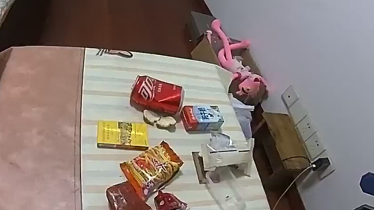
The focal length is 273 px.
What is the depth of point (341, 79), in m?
0.925
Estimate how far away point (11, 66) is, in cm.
53.3
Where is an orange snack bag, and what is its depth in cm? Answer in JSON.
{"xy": [151, 169], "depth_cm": 49.5}
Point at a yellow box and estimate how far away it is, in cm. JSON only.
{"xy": [122, 133], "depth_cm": 52.6}
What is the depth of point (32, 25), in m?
1.250
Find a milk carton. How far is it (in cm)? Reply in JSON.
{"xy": [202, 118], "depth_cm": 59.5}
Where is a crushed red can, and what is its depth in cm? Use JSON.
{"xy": [157, 95], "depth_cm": 57.0}
